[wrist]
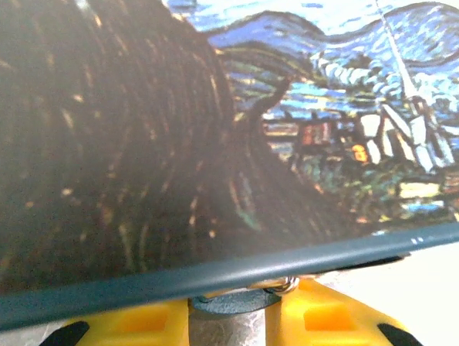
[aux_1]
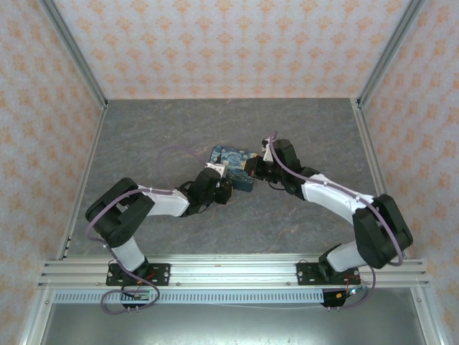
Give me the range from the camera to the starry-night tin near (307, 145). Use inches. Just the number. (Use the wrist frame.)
2.0
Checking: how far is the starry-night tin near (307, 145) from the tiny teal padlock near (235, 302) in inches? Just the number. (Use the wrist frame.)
1.6
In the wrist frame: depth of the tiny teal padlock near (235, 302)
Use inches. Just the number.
2.7
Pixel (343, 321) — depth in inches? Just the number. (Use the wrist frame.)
2.6
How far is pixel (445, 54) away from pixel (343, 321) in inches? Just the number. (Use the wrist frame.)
2.3
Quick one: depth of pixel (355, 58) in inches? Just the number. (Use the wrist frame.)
2.2
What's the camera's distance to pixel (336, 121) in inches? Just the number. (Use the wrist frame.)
2.1
